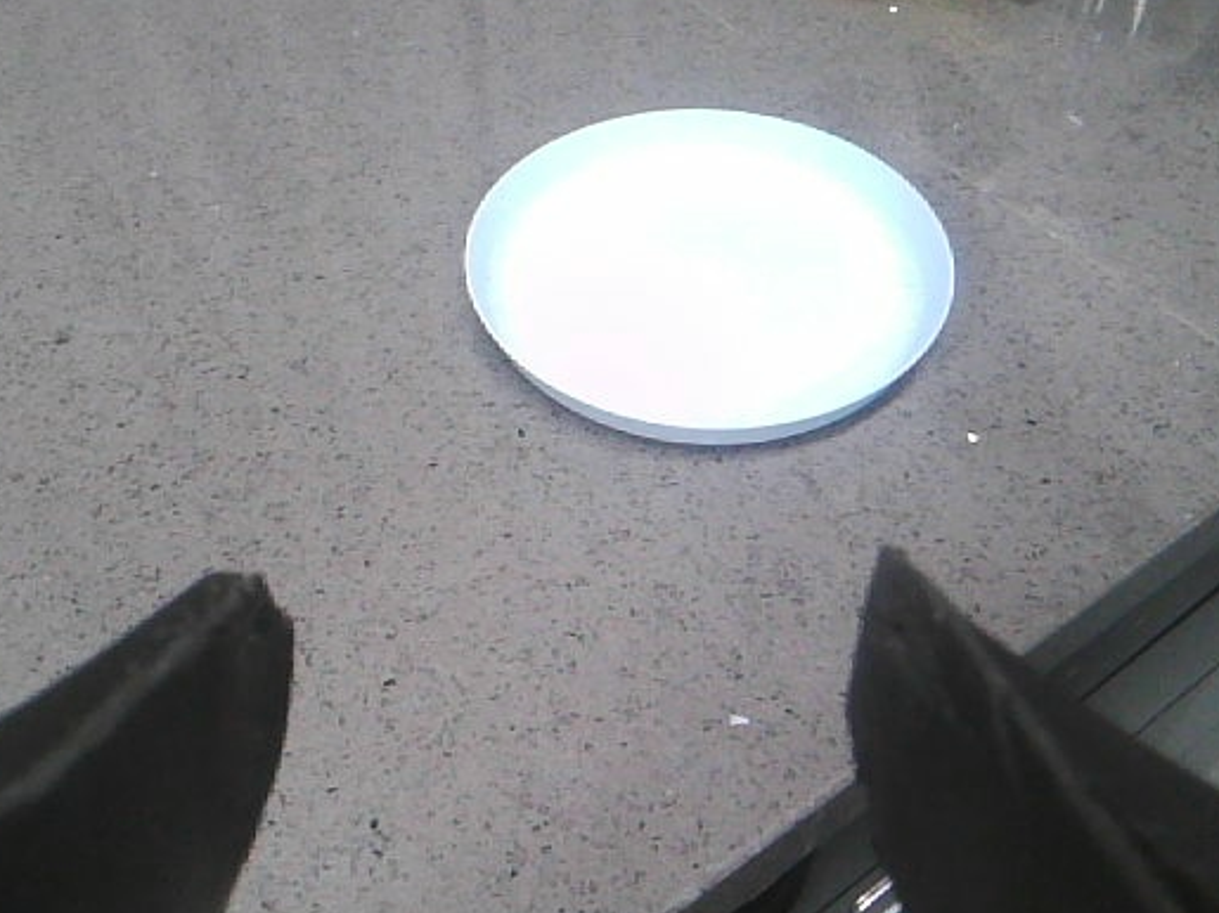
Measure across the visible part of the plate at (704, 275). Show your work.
Actual size ≈ 17.8 cm
Edges: (467, 276), (952, 276)
Size in pixels = 952 - 467 = 485 px
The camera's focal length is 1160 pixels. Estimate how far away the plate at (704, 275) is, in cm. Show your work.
Distance = focal length × actual size / size in pixels = 1160 × 17.8 / 485 = 42.6 cm
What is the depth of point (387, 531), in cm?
37.5
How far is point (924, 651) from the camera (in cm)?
9.9
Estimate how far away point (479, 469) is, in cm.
38.9
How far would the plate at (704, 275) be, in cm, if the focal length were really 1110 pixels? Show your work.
Distance = focal length × actual size / size in pixels = 1110 × 17.8 / 485 = 40.7 cm
